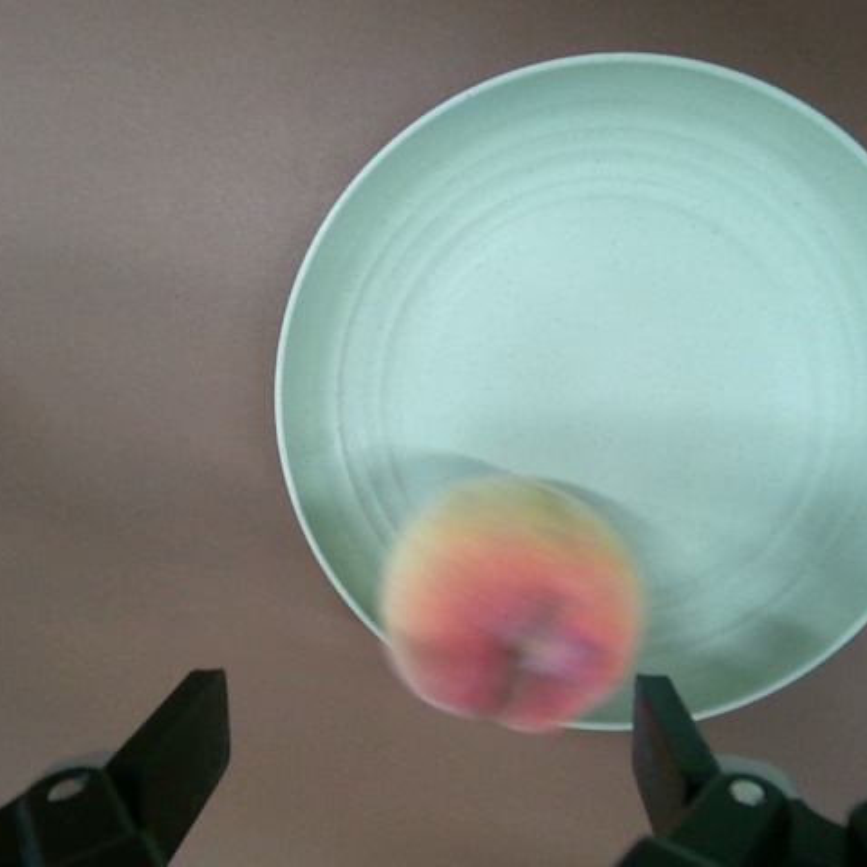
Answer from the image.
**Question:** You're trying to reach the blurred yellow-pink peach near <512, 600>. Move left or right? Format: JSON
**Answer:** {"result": "right"}

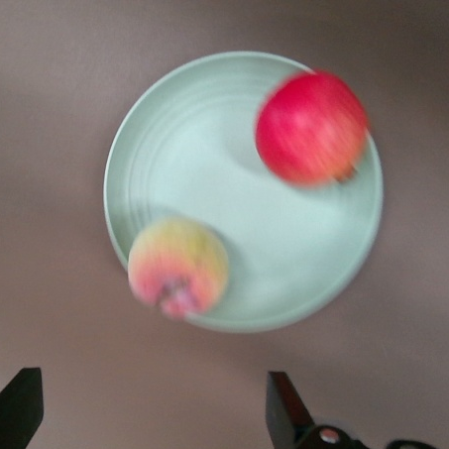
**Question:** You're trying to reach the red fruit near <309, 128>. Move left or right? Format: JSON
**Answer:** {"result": "right"}

